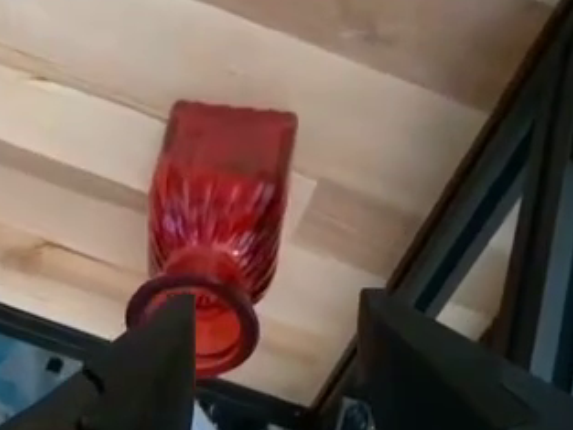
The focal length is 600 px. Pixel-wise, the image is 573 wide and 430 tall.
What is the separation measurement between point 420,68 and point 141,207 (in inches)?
5.31

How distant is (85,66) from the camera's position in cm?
23.9

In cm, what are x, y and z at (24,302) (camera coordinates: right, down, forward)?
(-13.9, 4.7, 30.4)

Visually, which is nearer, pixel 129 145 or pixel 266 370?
pixel 129 145

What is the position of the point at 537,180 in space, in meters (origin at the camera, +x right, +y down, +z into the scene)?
(0.079, -0.011, 0.198)

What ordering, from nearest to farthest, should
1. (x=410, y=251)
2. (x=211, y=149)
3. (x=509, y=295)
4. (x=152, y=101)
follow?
(x=509, y=295) < (x=211, y=149) < (x=152, y=101) < (x=410, y=251)

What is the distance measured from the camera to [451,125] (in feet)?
0.817

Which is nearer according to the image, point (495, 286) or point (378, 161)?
point (378, 161)

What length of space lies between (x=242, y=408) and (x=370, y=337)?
0.815 ft

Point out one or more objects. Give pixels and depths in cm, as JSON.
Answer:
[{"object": "fallen red vase", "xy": [218, 227], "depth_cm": 18.7}]

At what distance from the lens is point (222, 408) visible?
32.6 cm

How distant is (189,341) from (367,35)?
0.174 metres

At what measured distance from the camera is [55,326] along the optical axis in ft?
1.025

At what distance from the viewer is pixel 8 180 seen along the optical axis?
26.6 cm

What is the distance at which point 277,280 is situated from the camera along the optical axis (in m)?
0.291

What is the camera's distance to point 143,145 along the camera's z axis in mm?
257

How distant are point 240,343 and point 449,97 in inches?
5.32

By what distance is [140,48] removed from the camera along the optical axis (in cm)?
23.5
